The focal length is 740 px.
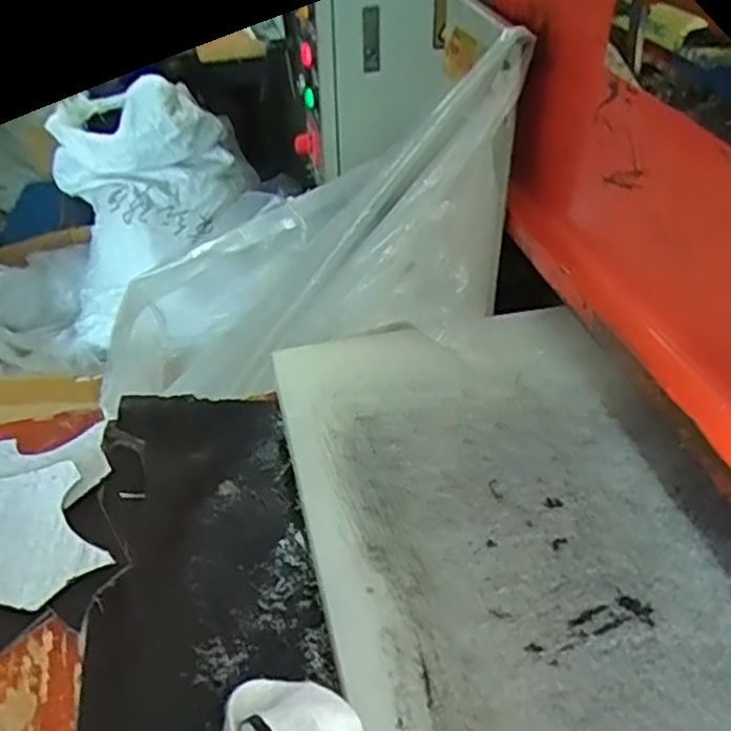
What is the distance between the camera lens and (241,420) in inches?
22.41

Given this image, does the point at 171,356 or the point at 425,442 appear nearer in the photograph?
the point at 425,442

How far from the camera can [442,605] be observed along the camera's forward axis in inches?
16.38

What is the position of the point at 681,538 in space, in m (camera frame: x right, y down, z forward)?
(0.190, 0.104, 0.445)

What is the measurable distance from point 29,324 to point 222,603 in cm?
98.2

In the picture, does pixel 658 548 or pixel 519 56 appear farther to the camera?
pixel 519 56

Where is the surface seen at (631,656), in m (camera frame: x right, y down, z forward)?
(0.140, 0.153, 0.388)

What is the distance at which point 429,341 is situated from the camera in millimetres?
576

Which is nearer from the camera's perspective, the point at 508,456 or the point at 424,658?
the point at 424,658

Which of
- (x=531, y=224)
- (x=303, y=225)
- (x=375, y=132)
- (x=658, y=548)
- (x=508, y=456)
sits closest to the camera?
(x=658, y=548)

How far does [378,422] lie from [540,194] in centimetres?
23.9

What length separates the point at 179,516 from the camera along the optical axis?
1.656 feet

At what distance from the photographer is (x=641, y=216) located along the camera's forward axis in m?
0.488

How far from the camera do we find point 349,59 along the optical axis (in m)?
1.005

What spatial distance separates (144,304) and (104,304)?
496 mm

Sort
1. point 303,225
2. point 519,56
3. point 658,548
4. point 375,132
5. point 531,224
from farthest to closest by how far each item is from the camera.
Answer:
point 375,132 → point 303,225 → point 531,224 → point 519,56 → point 658,548

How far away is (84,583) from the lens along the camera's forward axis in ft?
1.416

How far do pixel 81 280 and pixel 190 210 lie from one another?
222 mm

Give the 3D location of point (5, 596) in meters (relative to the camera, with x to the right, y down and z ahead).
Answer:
(-0.206, 0.132, 0.423)

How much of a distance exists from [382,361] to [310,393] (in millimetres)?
62

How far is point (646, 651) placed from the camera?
390mm

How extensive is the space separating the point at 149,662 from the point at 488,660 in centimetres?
19.2

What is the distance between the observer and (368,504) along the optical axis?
47.0cm
